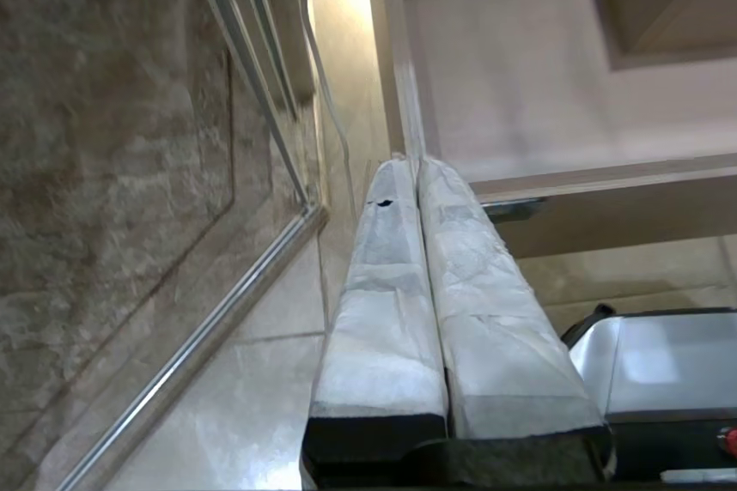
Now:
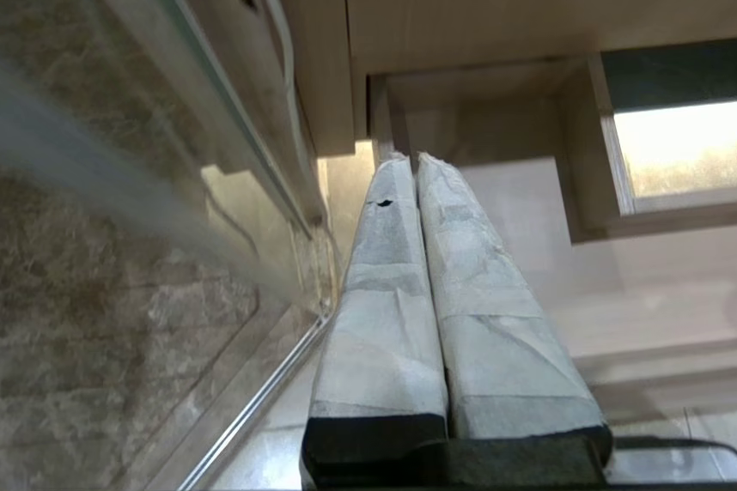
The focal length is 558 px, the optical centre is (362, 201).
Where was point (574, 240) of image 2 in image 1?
[612, 67]
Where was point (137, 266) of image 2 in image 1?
[94, 156]
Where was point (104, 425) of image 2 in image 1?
[44, 334]
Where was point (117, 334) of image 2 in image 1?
[65, 230]
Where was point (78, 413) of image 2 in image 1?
[14, 320]
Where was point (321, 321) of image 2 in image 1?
[307, 210]
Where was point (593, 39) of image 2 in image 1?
out of view
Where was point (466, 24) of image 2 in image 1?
out of view
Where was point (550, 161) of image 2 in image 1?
out of view
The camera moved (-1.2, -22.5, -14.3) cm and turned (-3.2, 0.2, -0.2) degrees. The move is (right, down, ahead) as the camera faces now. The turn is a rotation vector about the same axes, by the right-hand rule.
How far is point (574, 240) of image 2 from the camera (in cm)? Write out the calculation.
Match in image 1: (612, 67)
Lens distortion: small
Without the rotation = (612, 67) rotated by (3.2, -0.2, 0.2) degrees = (614, 35)
Disparity in y = 35 - 240 = -205 px
Pixels from centre = 35 - 201 = -166 px
Depth = (focal length × move down - pixels from centre × move ahead) / disparity = (558 × (-22.5) - (-166) × (-14.3)) / (-205) = (-12555 - 2373.8) / (-205) = -14928.8 / (-205) = 72.8 cm
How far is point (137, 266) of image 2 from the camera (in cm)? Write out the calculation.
Match in image 1: (94, 156)
Lens distortion: small
Without the rotation = (94, 156) rotated by (3.2, -0.2, 0.2) degrees = (90, 123)
Disparity in y = 123 - 266 = -143 px
Pixels from centre = 123 - 201 = -78 px
Depth = (focal length × move down - pixels from centre × move ahead) / disparity = (558 × (-22.5) - (-78) × (-14.3)) / (-143) = (-12555 - 1115.4) / (-143) = -13670.4 / (-143) = 95.6 cm
